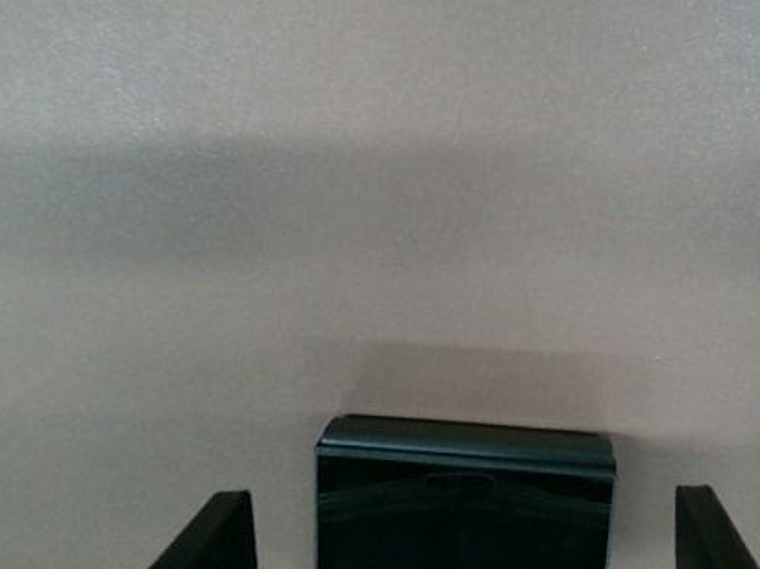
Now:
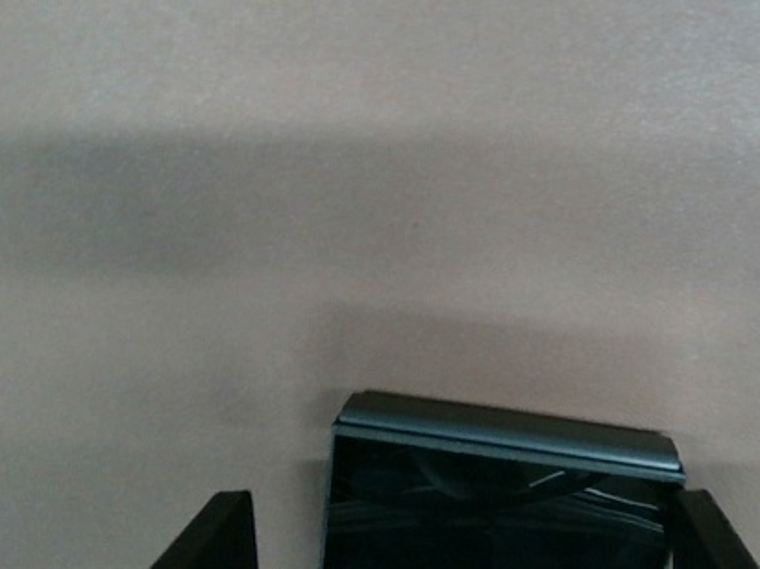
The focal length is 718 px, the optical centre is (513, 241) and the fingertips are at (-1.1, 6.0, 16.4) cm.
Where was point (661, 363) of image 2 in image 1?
[627, 366]
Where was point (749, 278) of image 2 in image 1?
[706, 289]
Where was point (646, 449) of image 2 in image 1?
[588, 451]
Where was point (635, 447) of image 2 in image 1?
[580, 450]
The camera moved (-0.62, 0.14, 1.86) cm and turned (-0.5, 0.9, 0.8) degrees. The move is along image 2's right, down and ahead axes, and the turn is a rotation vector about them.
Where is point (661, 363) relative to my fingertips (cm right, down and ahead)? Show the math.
In image 1: (627, 366)
Lens distortion: small
With the camera's turn undone = (627, 366) rotated by (0.5, -0.9, -0.8) degrees = (617, 358)
Shift in x = 617 - 661 = -44 px
Pixels from centre = 617 - 513 = 104 px
Depth = (focal length * move right - pixels from centre * move ahead) / shift = (718 * (-0.62) - 104 * 1.86) / (-44) = (-445.16 - 193.44) / (-44) = -638.6 / (-44) = 14.5 cm
Right of the camera = (x - centre x) * depth / focal length = (661 - 513) * 14.5 / 718 = 3.0 cm
Down from the camera = (y - centre y) * depth / focal length = (363 - 241) * 14.5 / 718 = 2.5 cm
From the fingertips = (right, down, depth) - fingertips = (3.0, 2.5, 14.5) - (-1.1, 6.0, 16.4) = (4.1, -3.5, -1.9) cm
Between the fingers? no
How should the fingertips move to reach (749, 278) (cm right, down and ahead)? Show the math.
In image 1: (706, 289)
Lens distortion: small
With the camera's turn undone = (706, 289) rotated by (0.5, -0.9, -0.8) degrees = (694, 280)
Shift in x = 694 - 749 = -55 px
Pixels from centre = 694 - 513 = 181 px
Depth = (focal length * move right - pixels from centre * move ahead) / shift = (718 * (-0.62) - 181 * 1.86) / (-55) = (-445.16 - 336.66) / (-55) = -781.82 / (-55) = 14.2 cm
Right of the camera = (x - centre x) * depth / focal length = (749 - 513) * 14.2 / 718 = 4.7 cm
Down from the camera = (y - centre y) * depth / focal length = (278 - 241) * 14.2 / 718 = 0.7 cm
From the fingertips = (right, down, depth) - fingertips = (4.7, 0.7, 14.2) - (-1.1, 6.0, 16.4) = (5.8, -5.3, -2.2) cm
Between the fingers? no
